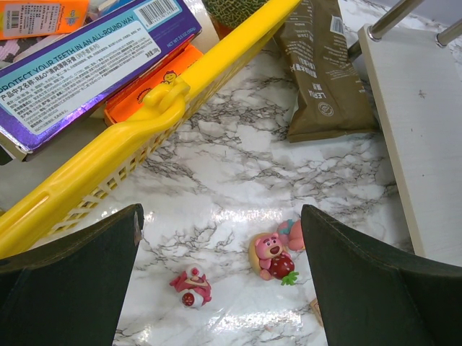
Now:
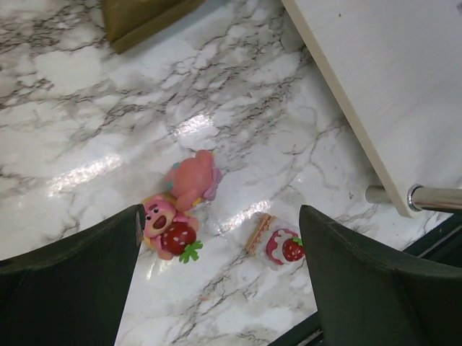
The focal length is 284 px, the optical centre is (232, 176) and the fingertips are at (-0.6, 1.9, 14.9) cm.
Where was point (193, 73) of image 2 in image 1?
[317, 171]
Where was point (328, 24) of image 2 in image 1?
[415, 177]
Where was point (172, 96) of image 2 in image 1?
[301, 178]
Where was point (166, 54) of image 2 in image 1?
[306, 153]
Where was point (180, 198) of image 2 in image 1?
[294, 239]
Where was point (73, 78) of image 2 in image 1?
[253, 144]
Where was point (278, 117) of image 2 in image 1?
[359, 221]
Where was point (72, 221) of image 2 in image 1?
[213, 225]
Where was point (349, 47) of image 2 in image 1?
[425, 195]
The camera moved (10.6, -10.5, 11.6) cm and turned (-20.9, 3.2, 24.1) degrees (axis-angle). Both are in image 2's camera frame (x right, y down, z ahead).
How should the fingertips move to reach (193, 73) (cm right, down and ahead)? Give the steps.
Match in image 1: (317, 171)
Lens distortion: small
Corrected for the turn = (317, 171) rotated by (20.9, -3.2, -24.1) degrees = (275, 30)
Parallax in x = 275 - 193 = 82 px
Pixels from centre = 275 - 232 = 43 px
Depth = (focal length · move right - pixels from centre · move ahead) / parallax = (284 · 10.6 - 43 · 11.6) / 82 = (3010.4 - 498.8) / 82 = 2511.6 / 82 = 30.6 cm
Right of the camera = (x - centre x) · depth / focal length = (193 - 232) · 30.6 / 284 = -4.2 cm
Down from the camera = (y - centre y) · depth / focal length = (73 - 176) · 30.6 / 284 = -11.1 cm
Offset = (right, down, depth) - fingertips = (-4.2, -11.1, 30.6) - (-0.6, 1.9, 14.9) = (-3.6, -13.0, 15.7) cm
Is that point where the fingertips would close? no
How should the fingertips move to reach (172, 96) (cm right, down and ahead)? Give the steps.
Match in image 1: (301, 178)
Lens distortion: small
Corrected for the turn = (301, 178) rotated by (20.9, -3.2, -24.1) degrees = (261, 45)
Parallax in x = 261 - 172 = 89 px
Pixels from centre = 261 - 232 = 29 px
Depth = (focal length · move right - pixels from centre · move ahead) / parallax = (284 · 10.6 - 29 · 11.6) / 89 = (3010.4 - 336.4) / 89 = 2674 / 89 = 30.0 cm
Right of the camera ≈ -6.5 cm
Down from the camera ≈ -8.5 cm
Offset = (right, down, depth) - fingertips = (-6.5, -8.5, 30.0) - (-0.6, 1.9, 14.9) = (-5.9, -10.4, 15.1) cm
Is that point where the fingertips would close? no
